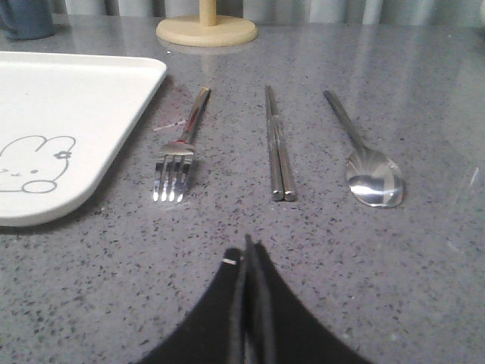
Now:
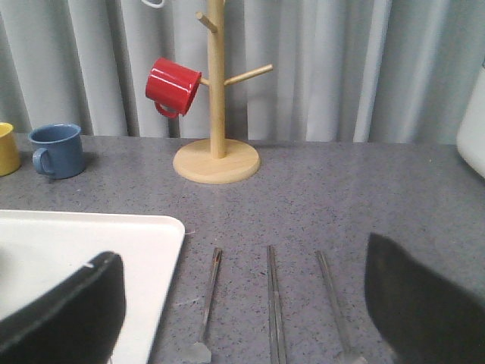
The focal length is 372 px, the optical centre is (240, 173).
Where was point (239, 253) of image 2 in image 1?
[232, 92]
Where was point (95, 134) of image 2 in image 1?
[69, 13]
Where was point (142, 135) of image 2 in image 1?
[122, 14]
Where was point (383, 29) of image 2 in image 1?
out of view
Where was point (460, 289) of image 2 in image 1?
on the gripper
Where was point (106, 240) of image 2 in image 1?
[73, 75]
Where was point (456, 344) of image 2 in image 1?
on the gripper
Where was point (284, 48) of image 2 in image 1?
out of view
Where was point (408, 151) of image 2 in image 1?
[424, 30]
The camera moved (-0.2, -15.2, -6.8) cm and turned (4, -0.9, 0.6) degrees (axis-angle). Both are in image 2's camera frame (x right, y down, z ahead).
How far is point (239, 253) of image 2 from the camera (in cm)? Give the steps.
In image 1: (232, 92)
Lens distortion: small
With the camera's turn undone = (232, 92) rotated by (-4, 0.9, -0.6) degrees = (237, 119)
Parallax in y = 119 - 253 = -134 px
Pixels from centre = 119 - 173 = -54 px
Depth = (focal length · move down - pixels from centre · move ahead) / parallax = (372 · (-15.2) - (-54) · (-6.8)) / (-134) = (-5654.4 - 367.2) / (-134) = -6021.6 / (-134) = 44.9 cm
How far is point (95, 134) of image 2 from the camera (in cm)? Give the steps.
In image 1: (69, 13)
Lens distortion: small
With the camera's turn undone = (69, 13) rotated by (-4, 0.9, -0.6) degrees = (79, 46)
Parallax in y = 46 - 134 = -88 px
Pixels from centre = 46 - 173 = -127 px
Depth = (focal length · move down - pixels from centre · move ahead) / parallax = (372 · (-15.2) - (-127) · (-6.8)) / (-88) = (-5654.4 - 863.6) / (-88) = -6518 / (-88) = 74.1 cm
